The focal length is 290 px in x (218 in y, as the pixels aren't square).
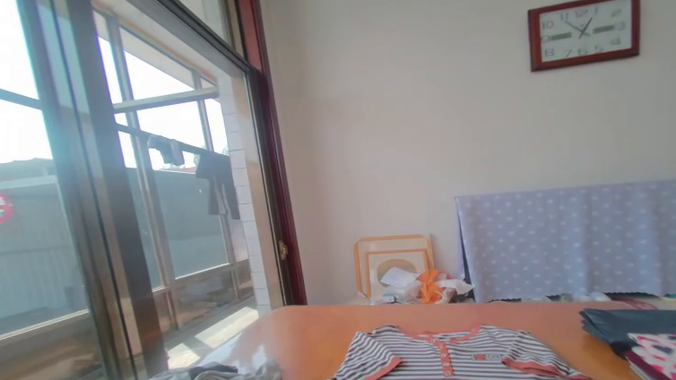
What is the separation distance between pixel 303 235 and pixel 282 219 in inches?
13.56

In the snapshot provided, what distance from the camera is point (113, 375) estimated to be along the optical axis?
2.650ft

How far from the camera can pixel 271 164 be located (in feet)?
5.544

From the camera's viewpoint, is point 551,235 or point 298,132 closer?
point 551,235

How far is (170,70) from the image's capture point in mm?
3240

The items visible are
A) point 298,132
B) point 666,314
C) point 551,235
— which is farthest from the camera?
point 298,132

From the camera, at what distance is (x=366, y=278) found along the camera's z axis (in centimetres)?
171.9

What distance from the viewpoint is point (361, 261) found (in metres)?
1.751

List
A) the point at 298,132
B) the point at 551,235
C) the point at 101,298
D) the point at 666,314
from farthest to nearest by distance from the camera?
1. the point at 298,132
2. the point at 551,235
3. the point at 101,298
4. the point at 666,314

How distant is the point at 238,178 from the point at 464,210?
1.292 metres

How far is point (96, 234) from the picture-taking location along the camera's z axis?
840 millimetres

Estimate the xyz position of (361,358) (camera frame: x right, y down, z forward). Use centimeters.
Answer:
(5.1, 51.5, 57.3)

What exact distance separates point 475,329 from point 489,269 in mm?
808

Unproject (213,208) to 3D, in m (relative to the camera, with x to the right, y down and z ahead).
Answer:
(-1.170, 0.274, 2.885)

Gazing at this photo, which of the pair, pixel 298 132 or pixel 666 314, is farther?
pixel 298 132

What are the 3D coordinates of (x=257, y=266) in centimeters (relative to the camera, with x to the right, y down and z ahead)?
(-49.0, 62.8, 172.4)

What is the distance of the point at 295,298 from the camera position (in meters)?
1.637

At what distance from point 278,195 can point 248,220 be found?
11.37 inches

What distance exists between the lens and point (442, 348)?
576 mm

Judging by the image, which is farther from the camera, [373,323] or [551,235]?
[551,235]

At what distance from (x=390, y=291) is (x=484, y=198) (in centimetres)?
86.1

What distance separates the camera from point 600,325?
52.4cm

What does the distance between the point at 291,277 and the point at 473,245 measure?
1.064m
